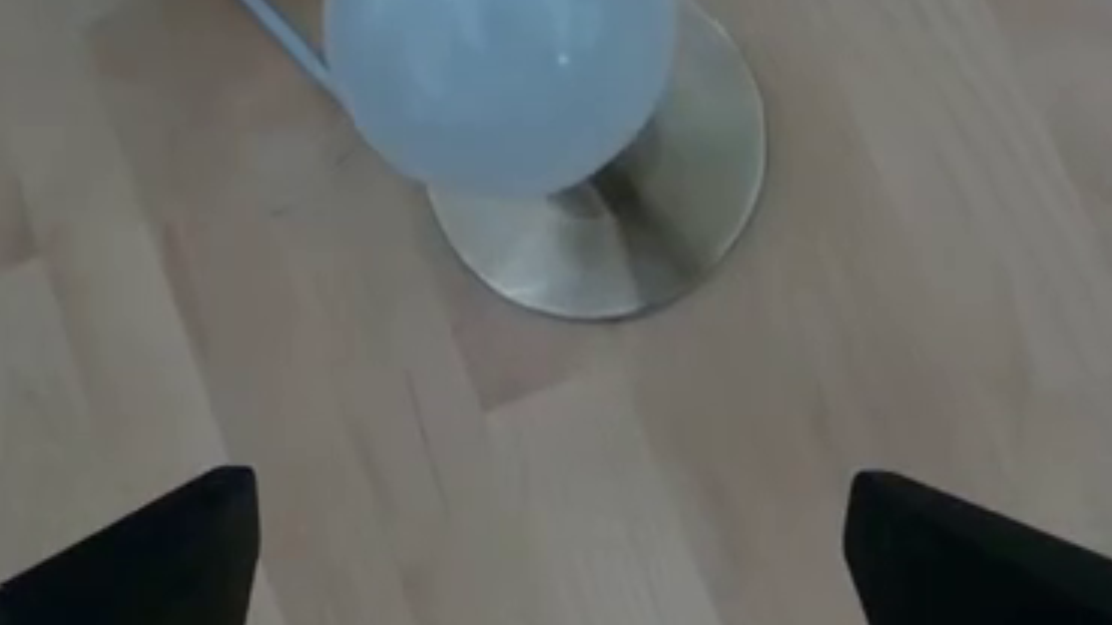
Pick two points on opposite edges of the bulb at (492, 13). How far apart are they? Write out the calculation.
Actual size ~ 5.8 cm
Edges: (326, 13), (674, 13)
Size in the image = 674 - 326 = 348 px
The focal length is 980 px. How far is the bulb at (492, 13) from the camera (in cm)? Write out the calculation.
Depth = focal length * actual size / size in the image = 980 * 5.8 / 348 = 16.3 cm
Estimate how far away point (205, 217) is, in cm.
32.5
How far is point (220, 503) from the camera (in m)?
0.094
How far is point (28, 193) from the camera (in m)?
0.345
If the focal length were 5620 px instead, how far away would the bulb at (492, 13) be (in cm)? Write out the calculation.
Depth = focal length * actual size / size in the image = 5620 * 5.8 / 348 = 93.7 cm
